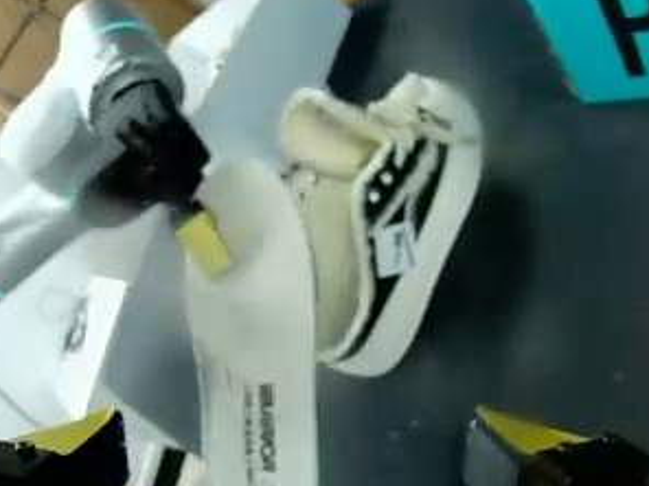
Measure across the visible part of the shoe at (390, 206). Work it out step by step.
Physical span ≈ 17.9 cm
Endpoints: (376, 104), (410, 342)
Span in pixels = √((410 − 376)² + (342 − 104)²) = 240 px
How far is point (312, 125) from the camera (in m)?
0.345
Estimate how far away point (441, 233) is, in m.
0.338
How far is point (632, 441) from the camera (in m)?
0.192
